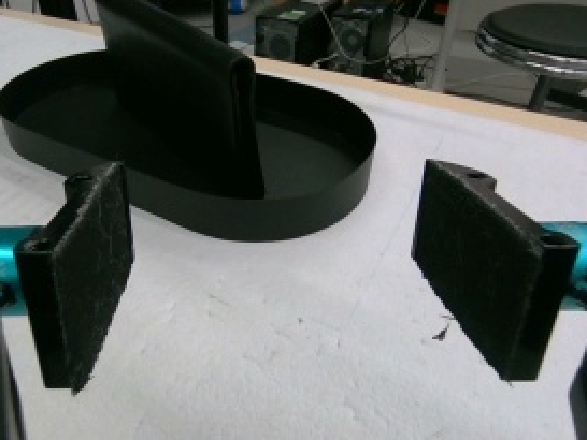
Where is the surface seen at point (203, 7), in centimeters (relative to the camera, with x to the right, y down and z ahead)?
(-58.7, -137.6, 295.8)

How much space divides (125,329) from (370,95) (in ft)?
0.98

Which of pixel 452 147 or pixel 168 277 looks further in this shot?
pixel 452 147

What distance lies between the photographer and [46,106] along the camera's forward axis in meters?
0.38

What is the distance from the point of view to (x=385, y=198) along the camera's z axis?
0.979 feet

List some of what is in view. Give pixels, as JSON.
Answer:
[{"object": "tray", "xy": [319, 192]}]

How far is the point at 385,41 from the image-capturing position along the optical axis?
1.85 meters

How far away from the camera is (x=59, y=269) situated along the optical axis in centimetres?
7.2

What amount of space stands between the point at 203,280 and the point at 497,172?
0.694 ft

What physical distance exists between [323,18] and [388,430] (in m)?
1.70

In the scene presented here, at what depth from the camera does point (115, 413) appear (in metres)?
0.18

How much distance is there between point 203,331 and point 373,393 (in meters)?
0.08

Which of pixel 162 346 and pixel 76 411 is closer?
pixel 76 411

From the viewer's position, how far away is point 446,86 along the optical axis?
196.3cm

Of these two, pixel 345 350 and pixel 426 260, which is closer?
pixel 426 260

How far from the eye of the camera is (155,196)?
0.26m

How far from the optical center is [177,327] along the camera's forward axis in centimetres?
21.1

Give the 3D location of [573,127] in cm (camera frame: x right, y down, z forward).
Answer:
(22.9, -7.6, 41.6)
